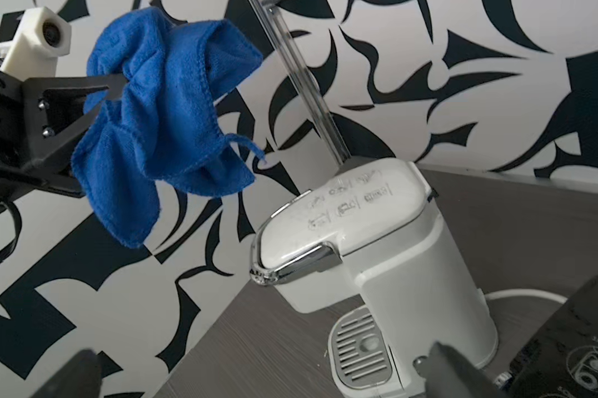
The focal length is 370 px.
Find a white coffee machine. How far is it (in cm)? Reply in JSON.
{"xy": [358, 237], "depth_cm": 35.1}
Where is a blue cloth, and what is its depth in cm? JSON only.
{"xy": [154, 136], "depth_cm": 25.0}
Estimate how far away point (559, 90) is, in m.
0.499
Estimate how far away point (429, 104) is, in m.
0.664
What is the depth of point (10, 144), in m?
0.259
